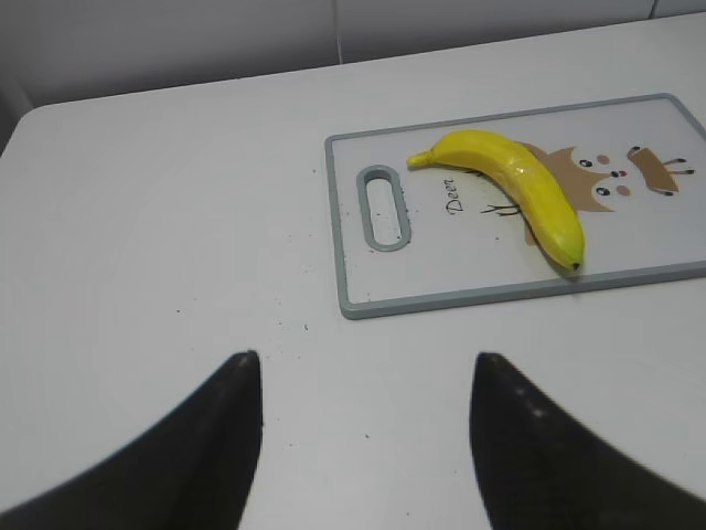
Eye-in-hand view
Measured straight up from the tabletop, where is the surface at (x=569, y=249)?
1.3 inches.
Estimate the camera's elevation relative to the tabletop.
13.5 inches.
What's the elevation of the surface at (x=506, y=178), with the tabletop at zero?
1.1 inches.
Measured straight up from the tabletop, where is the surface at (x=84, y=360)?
0.0 inches.
